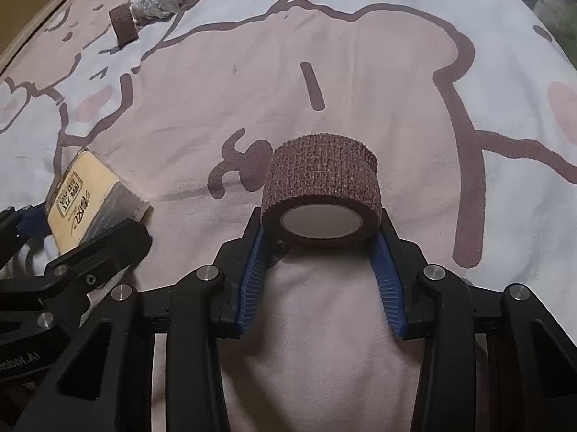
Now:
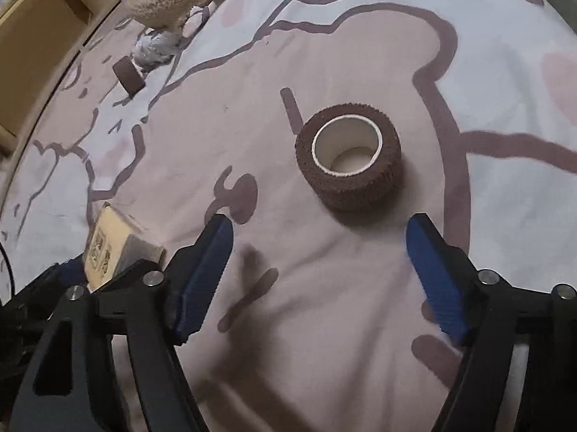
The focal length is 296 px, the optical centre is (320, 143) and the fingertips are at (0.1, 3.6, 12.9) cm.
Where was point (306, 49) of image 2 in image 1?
[327, 30]
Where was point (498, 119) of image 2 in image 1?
[511, 125]
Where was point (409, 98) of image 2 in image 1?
[429, 92]
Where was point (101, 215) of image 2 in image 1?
[77, 160]
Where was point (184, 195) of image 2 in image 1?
[180, 151]
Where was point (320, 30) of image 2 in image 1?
[340, 16]
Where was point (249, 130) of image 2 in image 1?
[264, 95]
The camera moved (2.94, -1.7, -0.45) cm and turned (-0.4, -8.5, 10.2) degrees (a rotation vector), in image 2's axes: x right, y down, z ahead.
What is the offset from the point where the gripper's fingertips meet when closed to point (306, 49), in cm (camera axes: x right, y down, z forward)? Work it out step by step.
Same point in image 1: (327, 30)
Lens distortion: small
With the camera's turn undone = (327, 30) rotated by (0.4, 8.5, -10.2) degrees = (351, 23)
Disparity in x = 351 − 306 = 45 px
Pixels from centre = 351 − 320 = 31 px
Depth = (focal length × move right − pixels from centre × move ahead) ÷ disparity = (296 × 2.94 − 31 × (-0.45)) ÷ 45 = (870.24 − (-13.95)) ÷ 45 = 884.19 ÷ 45 = 19.6 cm
Right of the camera ≈ -1.0 cm
Down from the camera ≈ -6.4 cm
Offset = (right, down, depth) − fingertips = (-1.0, -6.4, 19.6) − (0.1, 3.6, 12.9) = (-1.1, -10.0, 6.7) cm
Would the fingertips close on that exact spot? no
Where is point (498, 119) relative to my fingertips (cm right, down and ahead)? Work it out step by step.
Same point in image 1: (511, 125)
Lens distortion: too large to triangulate
Estimated depth ≈ 11.5 cm
Right of the camera ≈ 8.0 cm
Down from the camera ≈ -1.1 cm
Offset = (right, down, depth) − fingertips = (8.0, -1.1, 11.5) − (0.1, 3.6, 12.9) = (7.9, -4.7, -1.4) cm
Would the fingertips close on that exact spot? no
